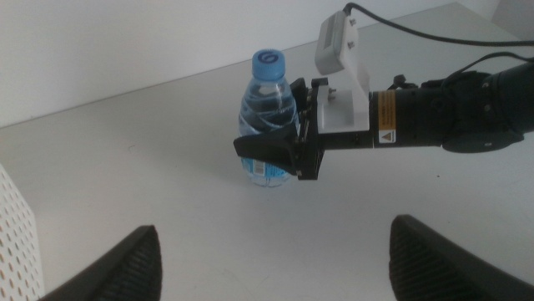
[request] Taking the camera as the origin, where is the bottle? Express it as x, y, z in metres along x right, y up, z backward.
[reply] (0.002, 0.037, -0.370)
